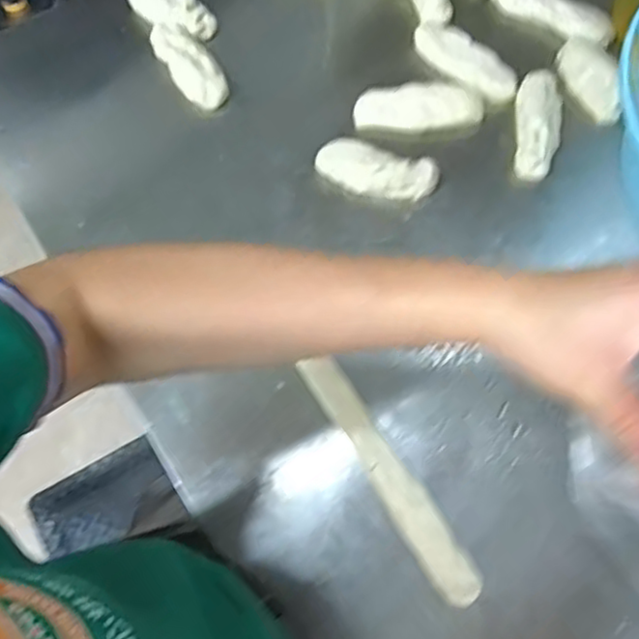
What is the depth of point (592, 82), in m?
0.69
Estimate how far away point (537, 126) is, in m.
0.68
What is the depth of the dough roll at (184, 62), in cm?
71.7
